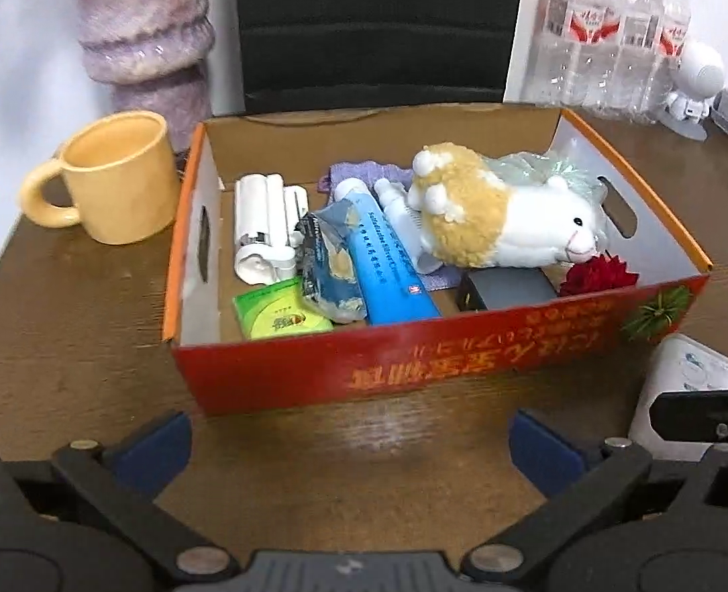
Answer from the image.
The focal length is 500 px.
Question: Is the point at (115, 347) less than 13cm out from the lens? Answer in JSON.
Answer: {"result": false}

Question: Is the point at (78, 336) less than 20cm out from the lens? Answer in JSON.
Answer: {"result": false}

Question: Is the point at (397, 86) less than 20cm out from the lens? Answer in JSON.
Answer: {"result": false}

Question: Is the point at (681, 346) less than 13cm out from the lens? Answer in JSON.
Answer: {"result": false}

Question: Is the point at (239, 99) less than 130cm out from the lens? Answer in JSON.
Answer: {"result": true}

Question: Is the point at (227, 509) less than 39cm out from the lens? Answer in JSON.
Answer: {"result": true}

